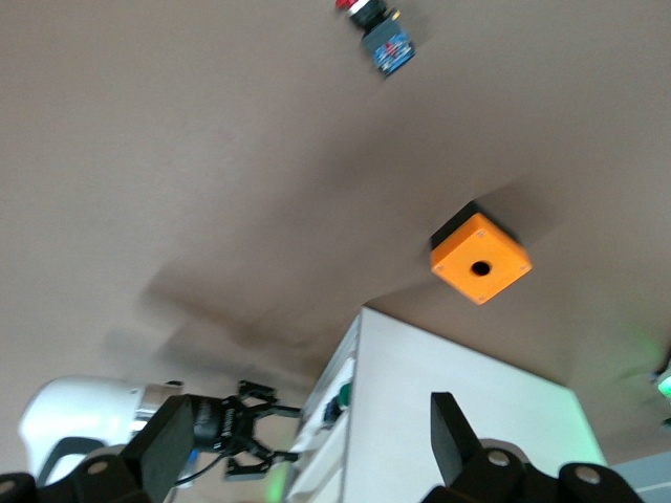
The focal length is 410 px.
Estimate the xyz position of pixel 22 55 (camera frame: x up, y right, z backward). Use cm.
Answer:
(21.2, -33.8, -43.1)

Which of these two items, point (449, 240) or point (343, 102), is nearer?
point (343, 102)

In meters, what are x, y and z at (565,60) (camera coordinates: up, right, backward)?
(0.177, 0.209, -0.368)

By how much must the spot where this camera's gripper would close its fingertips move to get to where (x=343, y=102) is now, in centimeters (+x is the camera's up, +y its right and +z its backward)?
(21.5, 1.6, -25.2)

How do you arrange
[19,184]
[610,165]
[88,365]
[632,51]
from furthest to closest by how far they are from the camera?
1. [88,365]
2. [19,184]
3. [610,165]
4. [632,51]

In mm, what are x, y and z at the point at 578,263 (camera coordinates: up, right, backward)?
(-13, 292, -490)

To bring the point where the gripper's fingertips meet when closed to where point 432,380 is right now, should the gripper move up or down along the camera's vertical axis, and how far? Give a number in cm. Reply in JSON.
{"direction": "down", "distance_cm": 9.9}

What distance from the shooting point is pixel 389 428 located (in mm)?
424

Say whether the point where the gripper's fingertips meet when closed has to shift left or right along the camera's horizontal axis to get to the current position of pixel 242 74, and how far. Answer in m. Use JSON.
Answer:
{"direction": "left", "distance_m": 0.087}

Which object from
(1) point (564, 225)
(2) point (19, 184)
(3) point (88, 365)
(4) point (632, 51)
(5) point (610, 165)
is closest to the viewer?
(4) point (632, 51)

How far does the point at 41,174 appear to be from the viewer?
517mm

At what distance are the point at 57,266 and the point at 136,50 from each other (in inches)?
14.64

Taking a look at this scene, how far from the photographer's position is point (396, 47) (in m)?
0.357

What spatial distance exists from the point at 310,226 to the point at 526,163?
10.06 inches

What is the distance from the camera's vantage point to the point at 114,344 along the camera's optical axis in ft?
2.291

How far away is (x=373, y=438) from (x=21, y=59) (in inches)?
21.56

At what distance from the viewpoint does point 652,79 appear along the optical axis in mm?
368

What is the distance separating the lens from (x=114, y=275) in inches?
23.75

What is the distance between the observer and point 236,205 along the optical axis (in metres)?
0.507

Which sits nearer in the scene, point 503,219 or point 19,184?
point 503,219

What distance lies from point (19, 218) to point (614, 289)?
803mm

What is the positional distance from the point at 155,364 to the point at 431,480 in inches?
20.68

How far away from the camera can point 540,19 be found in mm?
353

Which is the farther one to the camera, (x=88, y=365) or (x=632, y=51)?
(x=88, y=365)

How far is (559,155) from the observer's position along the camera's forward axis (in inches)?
16.49

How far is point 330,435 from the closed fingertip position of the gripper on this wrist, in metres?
0.364

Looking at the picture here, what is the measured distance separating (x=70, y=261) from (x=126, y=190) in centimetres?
17.9
